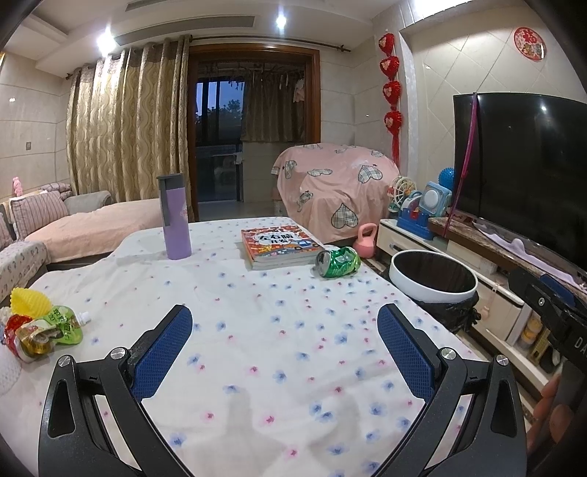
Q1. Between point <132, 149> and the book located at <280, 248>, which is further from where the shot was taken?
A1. Point <132, 149> lies farther out.

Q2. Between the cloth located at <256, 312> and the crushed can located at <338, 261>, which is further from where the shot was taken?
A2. The crushed can lies farther out.

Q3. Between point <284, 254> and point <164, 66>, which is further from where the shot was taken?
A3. Point <164, 66> lies farther out.

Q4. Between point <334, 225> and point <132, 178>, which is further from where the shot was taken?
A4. Point <132, 178> lies farther out.

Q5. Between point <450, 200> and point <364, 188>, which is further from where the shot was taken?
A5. Point <364, 188> lies farther out.

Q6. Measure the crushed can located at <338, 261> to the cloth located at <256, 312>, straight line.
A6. approx 0.6 feet

